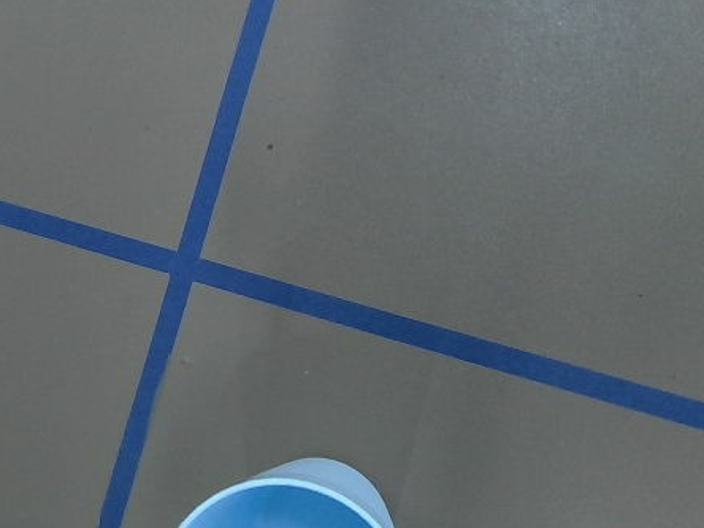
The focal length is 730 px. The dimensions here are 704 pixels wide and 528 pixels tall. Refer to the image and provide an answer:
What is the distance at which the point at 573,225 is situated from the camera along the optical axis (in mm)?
285

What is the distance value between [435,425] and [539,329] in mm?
54

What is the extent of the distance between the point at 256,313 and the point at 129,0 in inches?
5.64

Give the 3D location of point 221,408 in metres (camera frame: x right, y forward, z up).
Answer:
(-0.053, 0.293, -0.059)

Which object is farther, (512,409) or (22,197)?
(22,197)

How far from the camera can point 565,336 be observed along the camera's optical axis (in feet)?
0.929

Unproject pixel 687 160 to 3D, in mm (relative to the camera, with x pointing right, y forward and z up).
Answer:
(124, 283, 38)

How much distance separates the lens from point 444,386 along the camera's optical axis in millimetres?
286

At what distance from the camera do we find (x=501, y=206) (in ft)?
0.945

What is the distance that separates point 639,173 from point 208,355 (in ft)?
0.594

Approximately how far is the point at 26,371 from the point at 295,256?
0.414 feet

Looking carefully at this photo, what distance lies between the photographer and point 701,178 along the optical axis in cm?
28.3

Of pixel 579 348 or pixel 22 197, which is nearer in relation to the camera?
pixel 579 348

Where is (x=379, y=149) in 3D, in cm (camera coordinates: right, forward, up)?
(1.1, 29.3, 4.5)

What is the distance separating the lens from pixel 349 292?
0.291 meters

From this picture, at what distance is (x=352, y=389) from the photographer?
0.289 m

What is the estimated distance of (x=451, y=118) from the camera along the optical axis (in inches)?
11.48

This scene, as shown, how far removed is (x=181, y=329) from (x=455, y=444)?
11.9cm

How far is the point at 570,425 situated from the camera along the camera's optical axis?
281 millimetres

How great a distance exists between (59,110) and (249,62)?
3.34 inches
